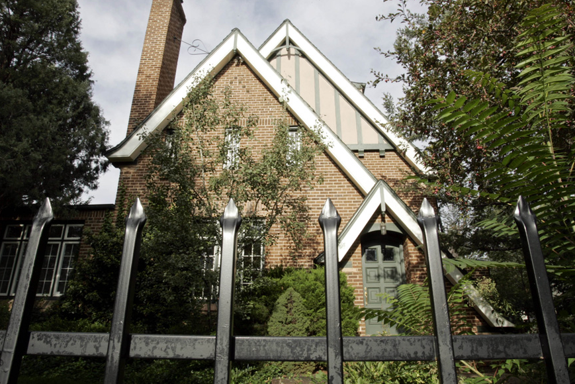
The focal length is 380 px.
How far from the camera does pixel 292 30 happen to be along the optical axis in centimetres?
1489

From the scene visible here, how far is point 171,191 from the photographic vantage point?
8.79 meters

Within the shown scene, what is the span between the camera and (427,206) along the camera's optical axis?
4.43 feet

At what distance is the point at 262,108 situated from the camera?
39.4 feet

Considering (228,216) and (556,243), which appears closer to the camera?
(228,216)

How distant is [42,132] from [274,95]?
771cm

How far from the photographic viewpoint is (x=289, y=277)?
29.0 feet

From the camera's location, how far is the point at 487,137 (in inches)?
74.2

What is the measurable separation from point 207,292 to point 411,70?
6.46 m

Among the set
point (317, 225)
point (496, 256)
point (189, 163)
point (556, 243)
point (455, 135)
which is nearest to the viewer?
point (556, 243)

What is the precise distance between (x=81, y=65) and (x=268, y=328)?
1356cm

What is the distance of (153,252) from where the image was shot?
8.41 m

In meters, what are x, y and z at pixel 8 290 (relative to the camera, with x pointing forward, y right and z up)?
(11.90, -8.64, -3.06)

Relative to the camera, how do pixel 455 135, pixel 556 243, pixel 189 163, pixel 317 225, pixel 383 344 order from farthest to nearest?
pixel 317 225 → pixel 189 163 → pixel 455 135 → pixel 556 243 → pixel 383 344

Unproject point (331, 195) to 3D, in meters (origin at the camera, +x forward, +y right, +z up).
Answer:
(10.59, 1.21, -0.10)

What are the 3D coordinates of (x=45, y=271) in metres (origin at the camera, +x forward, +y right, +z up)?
(11.94, -7.52, -2.46)

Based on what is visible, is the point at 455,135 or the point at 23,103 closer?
the point at 455,135

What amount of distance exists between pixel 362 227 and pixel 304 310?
233cm

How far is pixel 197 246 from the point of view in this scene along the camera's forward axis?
8057mm

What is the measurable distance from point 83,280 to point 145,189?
2818 mm

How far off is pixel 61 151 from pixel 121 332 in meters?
13.8

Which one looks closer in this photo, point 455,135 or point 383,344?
point 383,344

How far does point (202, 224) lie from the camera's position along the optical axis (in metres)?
8.38
